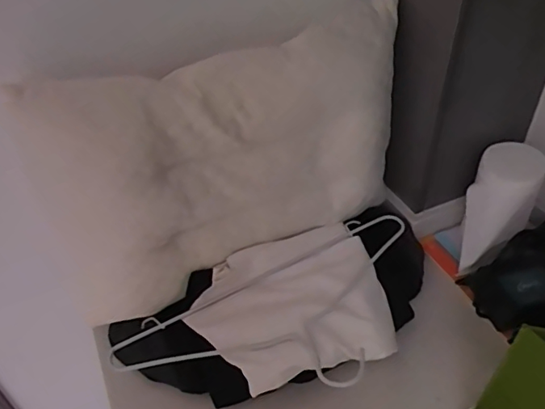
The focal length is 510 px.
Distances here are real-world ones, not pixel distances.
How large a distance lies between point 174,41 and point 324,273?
0.353 meters

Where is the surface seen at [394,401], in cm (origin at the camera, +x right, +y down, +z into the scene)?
(15.6, 25.1, 65.9)

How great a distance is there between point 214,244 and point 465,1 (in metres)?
0.428

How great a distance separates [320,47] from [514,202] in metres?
0.350

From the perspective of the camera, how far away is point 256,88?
0.585 m

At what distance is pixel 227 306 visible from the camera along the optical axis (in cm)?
66.9

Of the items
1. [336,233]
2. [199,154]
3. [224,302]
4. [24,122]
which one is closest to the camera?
[24,122]

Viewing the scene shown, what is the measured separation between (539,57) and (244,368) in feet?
1.879

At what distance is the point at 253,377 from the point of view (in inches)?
23.81

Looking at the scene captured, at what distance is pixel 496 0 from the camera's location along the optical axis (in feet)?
1.933

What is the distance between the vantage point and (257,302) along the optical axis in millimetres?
662

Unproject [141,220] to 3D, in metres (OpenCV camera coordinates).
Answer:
(-0.156, 0.019, 0.609)

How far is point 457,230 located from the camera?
82.6 centimetres

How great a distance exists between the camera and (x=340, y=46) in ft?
2.023

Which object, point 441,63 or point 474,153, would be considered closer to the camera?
point 441,63

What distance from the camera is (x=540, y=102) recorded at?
76.4cm

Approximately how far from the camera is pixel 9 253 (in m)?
0.727

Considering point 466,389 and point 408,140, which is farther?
point 408,140

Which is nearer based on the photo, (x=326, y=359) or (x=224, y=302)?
(x=326, y=359)

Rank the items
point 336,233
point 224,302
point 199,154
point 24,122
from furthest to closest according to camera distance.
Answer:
point 336,233 → point 224,302 → point 199,154 → point 24,122

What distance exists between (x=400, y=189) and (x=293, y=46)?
11.54 inches

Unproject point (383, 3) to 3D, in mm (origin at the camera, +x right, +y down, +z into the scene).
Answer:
(147, -265, 674)

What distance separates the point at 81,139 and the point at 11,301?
1.263 ft
